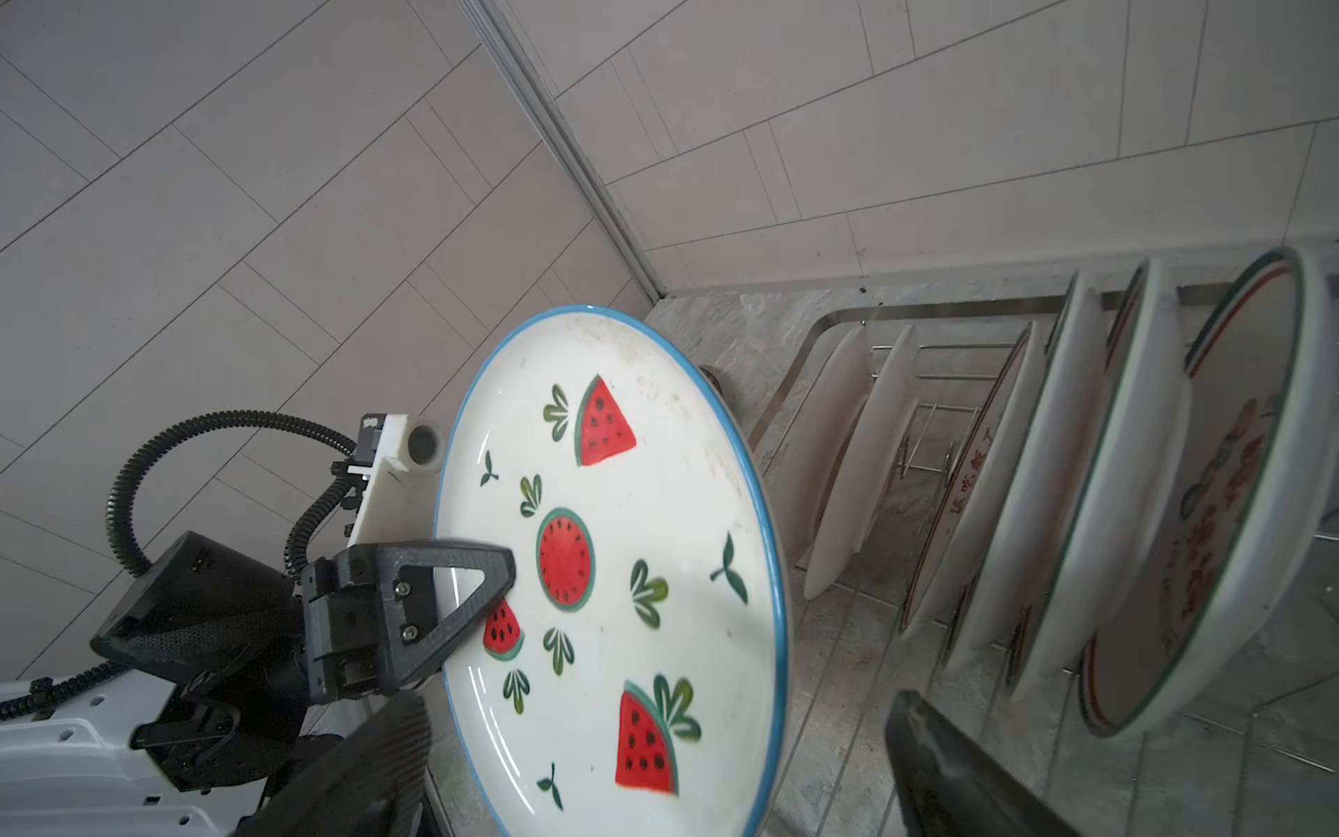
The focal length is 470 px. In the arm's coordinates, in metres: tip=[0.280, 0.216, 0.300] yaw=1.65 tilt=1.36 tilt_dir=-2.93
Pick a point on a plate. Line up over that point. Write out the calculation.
Plate: pixel (616, 566)
Going straight down, the gripper lands at: (751, 796)
Offset right in the picture ≈ -0.033 m
Offset up in the picture ≈ 0.070 m
Picture right, in the arm's axes = (cos(yaw), sin(yaw)) = (cos(1.65), sin(1.65)) = (-0.079, 0.997)
Picture up, in the arm's axes = (-sin(yaw), cos(yaw)) = (-0.997, -0.079)
Move = offset right × picture right + offset up × picture up = -0.033 × (-0.079, 0.997) + 0.070 × (-0.997, -0.079) = (-0.067, -0.038) m
New position = tip + move = (0.280, 0.216) + (-0.067, -0.038) = (0.213, 0.178) m
Distance to move = √((-0.067)² + (-0.038)²) = 0.077 m
Lined up before the move (within 0.02 m)? 0.077 ≥ 0.02, so no
